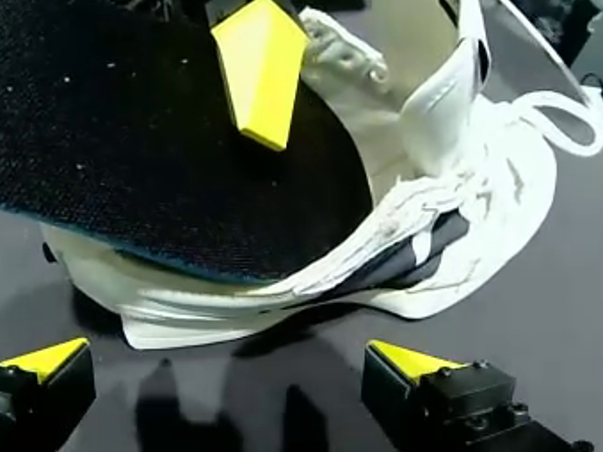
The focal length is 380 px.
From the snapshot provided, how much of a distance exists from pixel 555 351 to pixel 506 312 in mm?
55

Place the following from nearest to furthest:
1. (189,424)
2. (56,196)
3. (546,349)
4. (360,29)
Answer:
(56,196), (189,424), (546,349), (360,29)

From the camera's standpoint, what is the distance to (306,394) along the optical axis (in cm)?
18.3

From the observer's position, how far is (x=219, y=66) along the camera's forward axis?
0.099 meters

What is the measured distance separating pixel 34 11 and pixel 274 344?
0.590ft

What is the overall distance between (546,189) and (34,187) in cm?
24.3

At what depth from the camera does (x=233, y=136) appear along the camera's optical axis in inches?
3.85

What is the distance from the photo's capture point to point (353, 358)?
19.4 centimetres

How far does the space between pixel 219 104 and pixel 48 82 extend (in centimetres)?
4.7

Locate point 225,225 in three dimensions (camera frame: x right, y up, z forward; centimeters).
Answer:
(-1.8, 0.0, 8.9)

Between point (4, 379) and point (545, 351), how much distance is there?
279mm

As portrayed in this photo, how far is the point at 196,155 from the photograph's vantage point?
0.085 meters

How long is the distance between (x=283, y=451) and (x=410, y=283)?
106 millimetres

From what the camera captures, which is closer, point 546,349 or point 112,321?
point 112,321

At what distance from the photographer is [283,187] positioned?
11.2 centimetres

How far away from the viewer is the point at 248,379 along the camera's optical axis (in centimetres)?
18.2

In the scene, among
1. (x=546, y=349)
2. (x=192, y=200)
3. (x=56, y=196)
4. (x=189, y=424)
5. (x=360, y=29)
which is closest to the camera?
(x=56, y=196)

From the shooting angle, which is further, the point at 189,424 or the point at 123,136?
the point at 189,424

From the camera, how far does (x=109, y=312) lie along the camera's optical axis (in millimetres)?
186

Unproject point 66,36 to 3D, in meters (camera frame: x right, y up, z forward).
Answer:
(-0.048, 0.040, 0.061)

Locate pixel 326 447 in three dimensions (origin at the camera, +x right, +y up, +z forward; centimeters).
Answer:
(1.7, -11.4, 17.1)

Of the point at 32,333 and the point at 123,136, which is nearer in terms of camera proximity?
the point at 123,136

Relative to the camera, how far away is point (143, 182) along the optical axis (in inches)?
2.83
